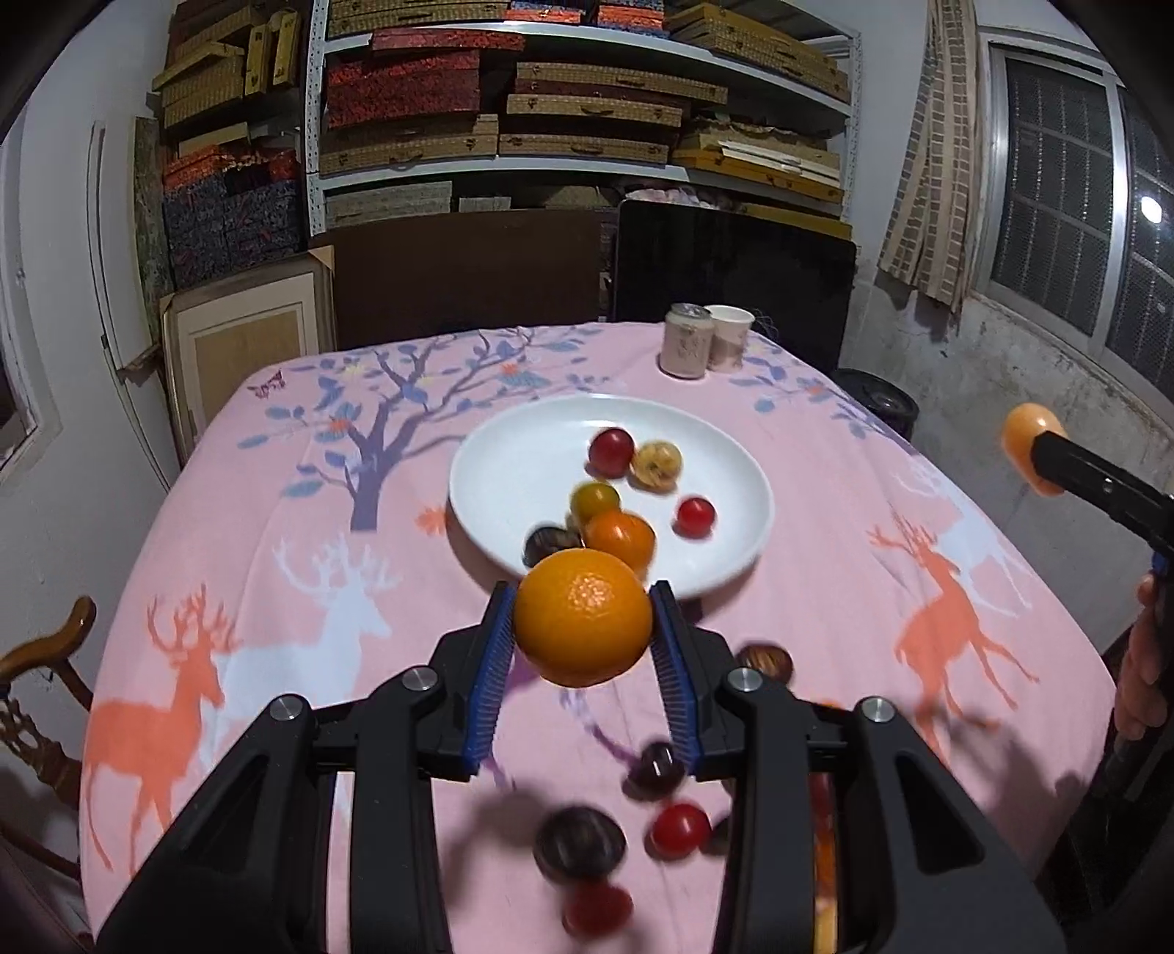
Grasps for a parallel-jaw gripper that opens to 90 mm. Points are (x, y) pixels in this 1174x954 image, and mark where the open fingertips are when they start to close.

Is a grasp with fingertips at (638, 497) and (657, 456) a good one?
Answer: Yes

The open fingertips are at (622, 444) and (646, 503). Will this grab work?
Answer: Yes

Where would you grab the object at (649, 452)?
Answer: [[584, 457], [683, 484]]

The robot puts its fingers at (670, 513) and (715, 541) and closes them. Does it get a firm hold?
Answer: Yes

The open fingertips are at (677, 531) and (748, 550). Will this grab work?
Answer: No

